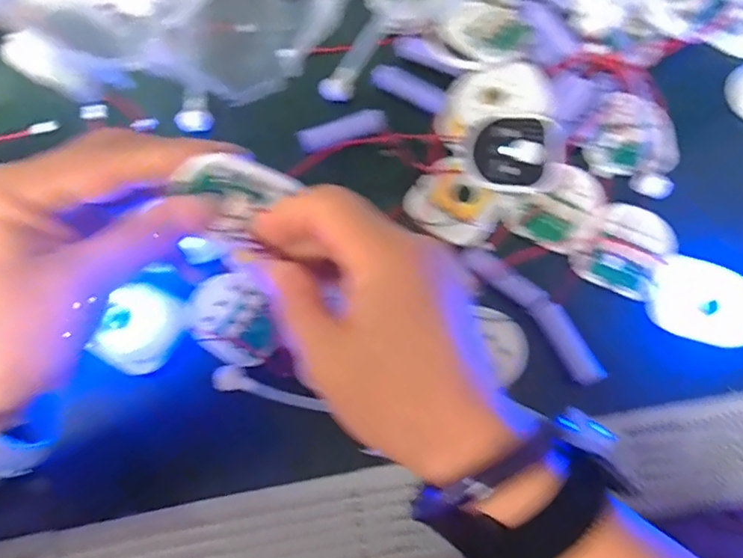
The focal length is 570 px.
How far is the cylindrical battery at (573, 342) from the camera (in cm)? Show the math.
Edge pixels: (541, 302), (595, 383)
Real size ≈ 5.6 cm
Size in pixels = √((595 - 541)² + (383 - 302)²) = 97 px
Distance = focal length · real size / size in pixels = 570 · 5.6 / 97 = 32.9 cm
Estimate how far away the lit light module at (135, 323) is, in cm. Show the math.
Edge pixels: (158, 288), (119, 371)
Real size ≈ 5.3 cm
Size in pixels = √((158 - 119)² + (371 - 288)²) = 92 px
Distance = focal length · real size / size in pixels = 570 · 5.3 / 92 = 32.8 cm
